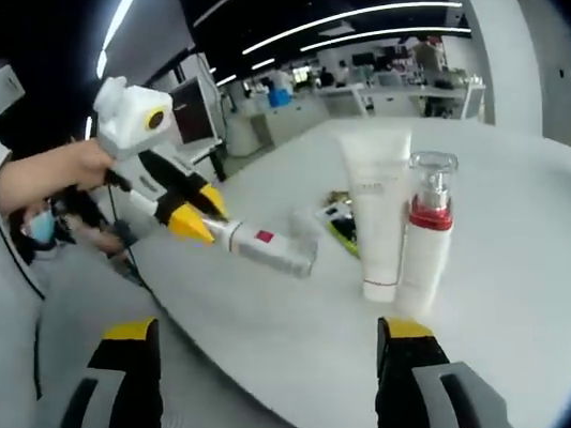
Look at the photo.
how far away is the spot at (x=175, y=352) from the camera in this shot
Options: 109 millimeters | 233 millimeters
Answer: 233 millimeters
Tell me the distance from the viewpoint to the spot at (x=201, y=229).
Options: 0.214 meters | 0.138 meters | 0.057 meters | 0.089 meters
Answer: 0.214 meters
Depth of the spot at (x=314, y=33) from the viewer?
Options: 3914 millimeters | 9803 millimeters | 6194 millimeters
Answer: 3914 millimeters
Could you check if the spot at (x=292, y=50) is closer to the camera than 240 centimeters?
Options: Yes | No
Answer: No
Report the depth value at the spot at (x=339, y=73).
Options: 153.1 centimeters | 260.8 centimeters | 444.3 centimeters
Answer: 444.3 centimeters
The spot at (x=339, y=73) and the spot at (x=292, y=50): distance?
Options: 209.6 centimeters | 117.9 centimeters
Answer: 117.9 centimeters
